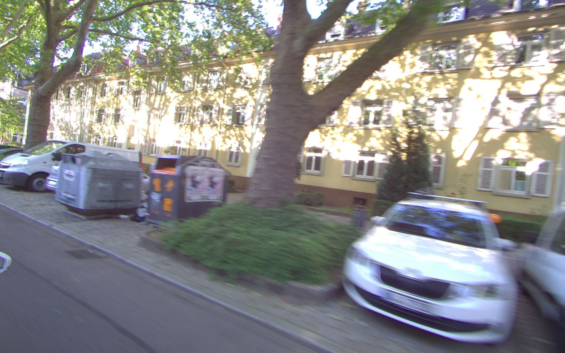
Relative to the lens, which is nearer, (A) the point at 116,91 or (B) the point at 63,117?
(A) the point at 116,91

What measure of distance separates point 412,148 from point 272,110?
9.37m

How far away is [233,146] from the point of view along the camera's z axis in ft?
73.7

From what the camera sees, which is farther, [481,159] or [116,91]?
[116,91]

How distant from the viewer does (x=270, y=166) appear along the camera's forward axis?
6.05 metres

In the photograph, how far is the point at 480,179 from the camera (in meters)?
14.1

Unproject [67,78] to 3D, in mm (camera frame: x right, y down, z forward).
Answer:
(-9536, -4477, 12824)

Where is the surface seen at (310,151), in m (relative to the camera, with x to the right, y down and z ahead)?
(2.07, -2.45, 22.55)

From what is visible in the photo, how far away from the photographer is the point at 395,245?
3689mm

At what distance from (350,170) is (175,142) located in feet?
55.1

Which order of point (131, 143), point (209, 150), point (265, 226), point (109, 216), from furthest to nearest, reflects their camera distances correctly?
point (131, 143), point (209, 150), point (109, 216), point (265, 226)

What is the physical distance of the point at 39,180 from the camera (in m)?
10.2

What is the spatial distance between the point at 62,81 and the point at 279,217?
42.4ft

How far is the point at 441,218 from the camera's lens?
14.4 ft

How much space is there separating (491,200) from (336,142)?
8505 millimetres

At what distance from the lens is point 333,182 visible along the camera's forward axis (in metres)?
18.0

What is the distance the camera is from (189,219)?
6595mm

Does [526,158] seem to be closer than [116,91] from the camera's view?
Yes

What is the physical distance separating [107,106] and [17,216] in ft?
99.4

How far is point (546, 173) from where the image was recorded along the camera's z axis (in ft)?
42.1

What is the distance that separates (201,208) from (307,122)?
3.32 metres

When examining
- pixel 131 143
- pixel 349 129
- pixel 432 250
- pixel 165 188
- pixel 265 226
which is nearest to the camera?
pixel 432 250

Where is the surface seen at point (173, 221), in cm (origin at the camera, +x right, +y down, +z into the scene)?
(-253, 83, 667)
